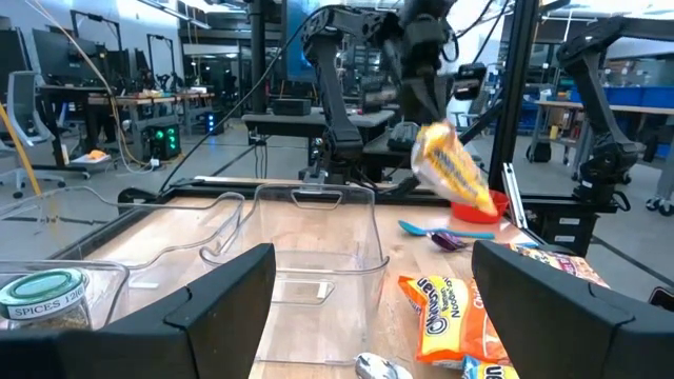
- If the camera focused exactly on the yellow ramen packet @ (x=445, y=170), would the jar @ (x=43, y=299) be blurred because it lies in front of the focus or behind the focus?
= in front of the focus
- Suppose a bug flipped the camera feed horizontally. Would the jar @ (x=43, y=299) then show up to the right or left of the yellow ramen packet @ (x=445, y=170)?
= right
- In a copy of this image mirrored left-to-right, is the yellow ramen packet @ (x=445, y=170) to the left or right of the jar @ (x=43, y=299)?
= left
